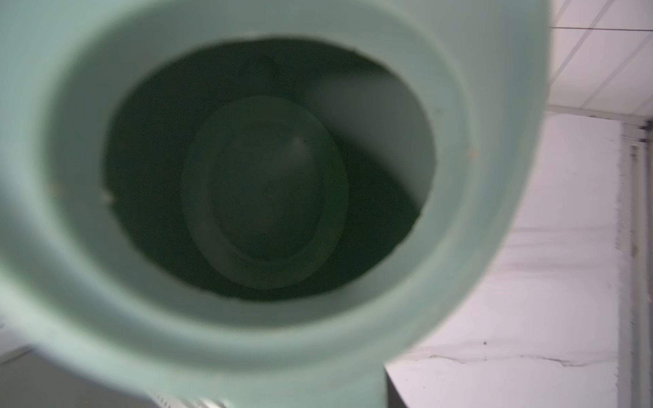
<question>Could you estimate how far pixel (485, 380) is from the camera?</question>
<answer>35.5 cm</answer>
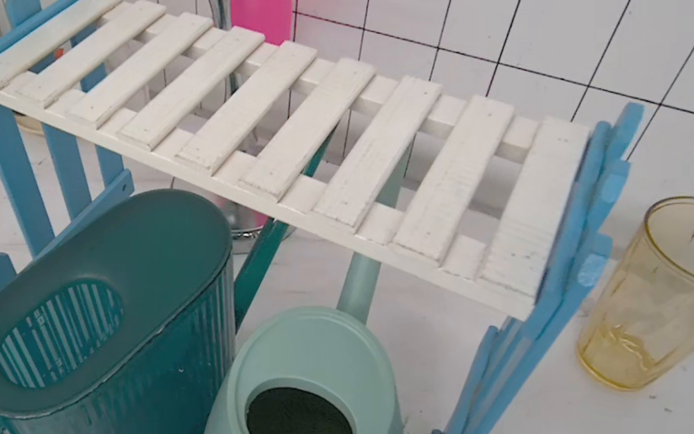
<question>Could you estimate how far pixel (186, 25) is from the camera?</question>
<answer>30.5 cm</answer>
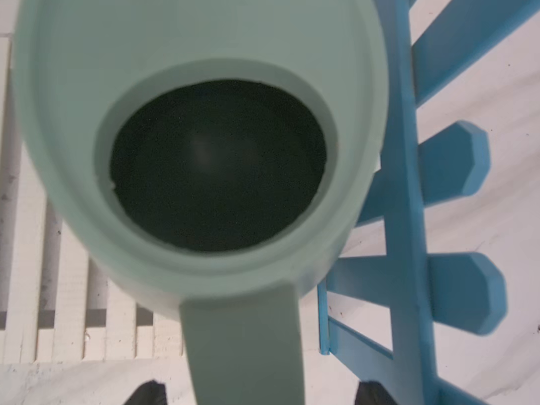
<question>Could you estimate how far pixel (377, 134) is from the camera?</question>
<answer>7.6 cm</answer>
